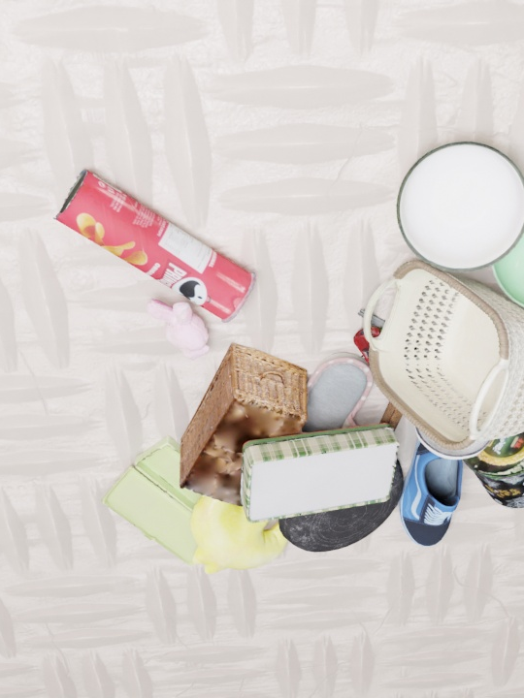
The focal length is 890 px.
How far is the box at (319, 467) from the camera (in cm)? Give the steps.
Edges: (240, 482), (397, 459)
Real size across the view ≈ 20.9 cm
Size in pixels = sqrt((397 - 240)^2 + (482 - 459)^2) = 159 px
Distance = focal length * real size / size in pixels = 890 * 20.9 / 159 = 117.0 cm
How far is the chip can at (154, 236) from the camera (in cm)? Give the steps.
Edges: (68, 192), (245, 299)
Real size across the view ≈ 24.6 cm
Size in pixels = sqrt((245 - 68)^2 + (299 - 192)^2) = 207 px
Distance = focal length * real size / size in pixels = 890 * 24.6 / 207 = 105.8 cm
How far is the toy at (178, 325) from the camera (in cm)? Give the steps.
Edges: (155, 299), (195, 357)
Real size across the view ≈ 9.0 cm
Size in pixels = sqrt((195 - 155)^2 + (357 - 299)^2) = 70 px
Distance = focal length * real size / size in pixels = 890 * 9.0 / 70 = 114.4 cm
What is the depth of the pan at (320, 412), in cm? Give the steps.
Edges: (359, 362), (316, 552)
Real size across the view ≈ 27.8 cm
Size in pixels = sqrt((359 - 316)^2 + (552 - 362)^2) = 195 px
Distance = focal length * real size / size in pixels = 890 * 27.8 / 195 = 126.9 cm
